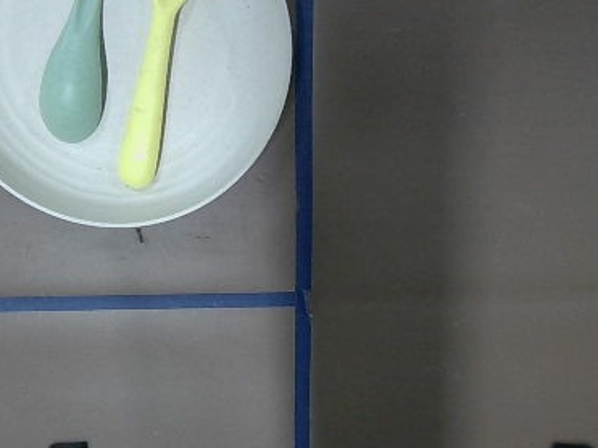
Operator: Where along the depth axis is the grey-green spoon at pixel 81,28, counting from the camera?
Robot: Roughly 0.422 metres.
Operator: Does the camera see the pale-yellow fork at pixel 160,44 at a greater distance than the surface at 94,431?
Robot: Nope.
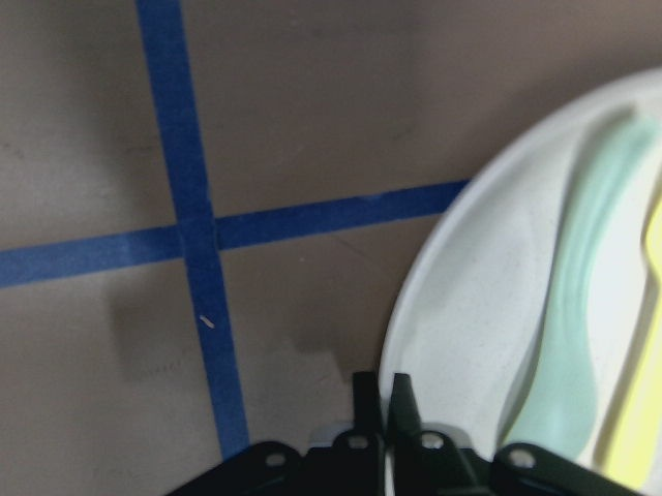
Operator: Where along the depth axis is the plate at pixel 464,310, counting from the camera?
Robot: Roughly 0.189 metres.
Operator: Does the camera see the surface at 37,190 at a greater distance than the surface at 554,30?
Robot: Nope.
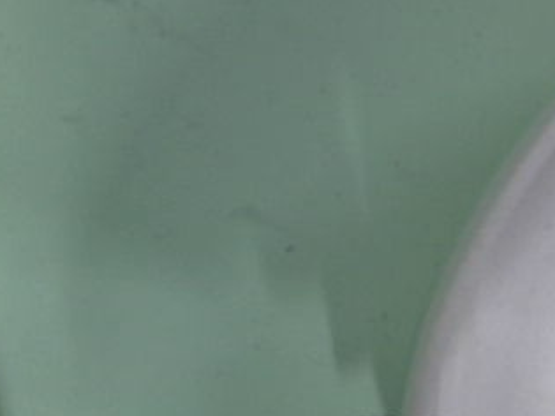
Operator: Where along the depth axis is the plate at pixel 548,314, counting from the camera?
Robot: Roughly 0.184 metres.
